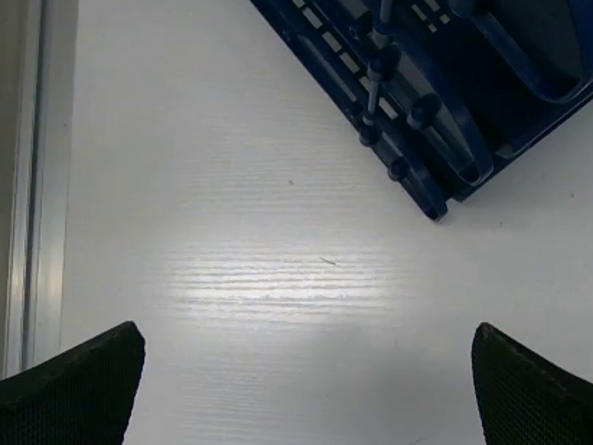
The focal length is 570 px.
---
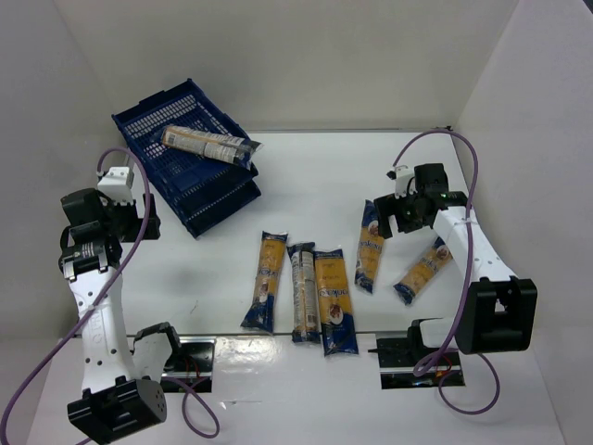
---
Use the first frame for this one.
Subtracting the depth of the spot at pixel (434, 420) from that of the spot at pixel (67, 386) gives -242 mm.
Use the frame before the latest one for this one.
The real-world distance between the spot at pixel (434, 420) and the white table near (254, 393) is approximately 117 mm.
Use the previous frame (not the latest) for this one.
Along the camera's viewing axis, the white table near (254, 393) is 360 mm out.
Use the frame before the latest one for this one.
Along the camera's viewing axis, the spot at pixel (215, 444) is 357 mm out.
